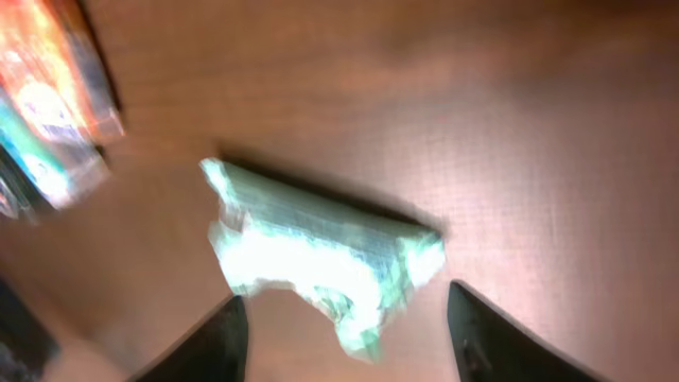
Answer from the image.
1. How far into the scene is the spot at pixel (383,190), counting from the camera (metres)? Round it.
0.17 meters
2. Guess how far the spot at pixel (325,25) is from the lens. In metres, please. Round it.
0.14 meters
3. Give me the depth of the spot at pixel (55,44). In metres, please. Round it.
0.17 meters
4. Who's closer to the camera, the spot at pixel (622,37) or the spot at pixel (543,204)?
the spot at pixel (622,37)
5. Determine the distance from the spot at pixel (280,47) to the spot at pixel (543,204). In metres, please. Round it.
0.13 meters
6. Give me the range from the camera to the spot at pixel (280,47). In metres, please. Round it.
0.15 meters
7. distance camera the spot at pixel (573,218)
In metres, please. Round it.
0.14 meters
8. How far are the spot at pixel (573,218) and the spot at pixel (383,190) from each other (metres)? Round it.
0.08 meters
